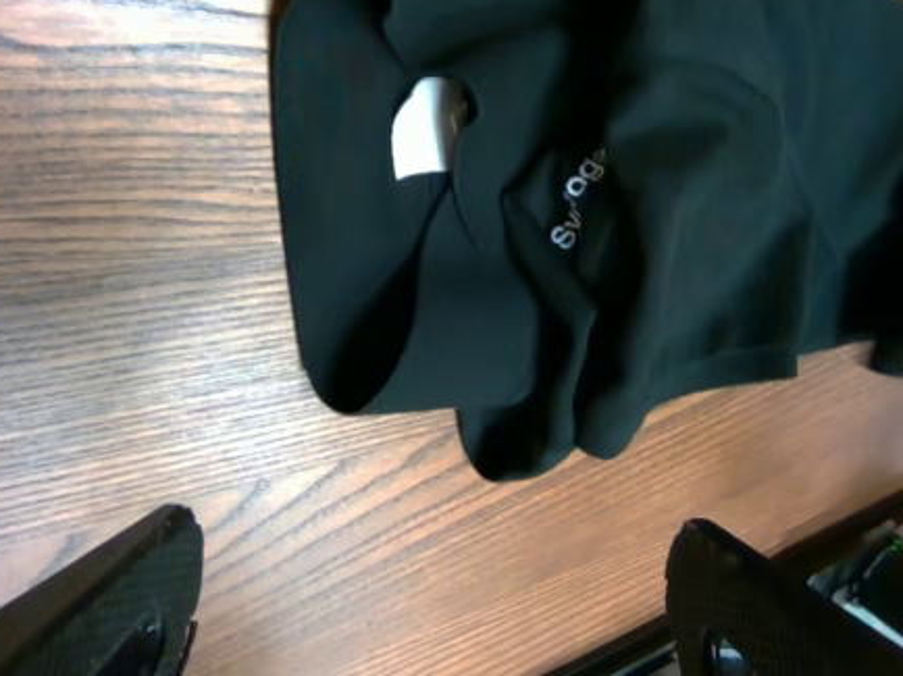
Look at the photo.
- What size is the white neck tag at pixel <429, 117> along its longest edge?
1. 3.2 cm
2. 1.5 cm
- 1
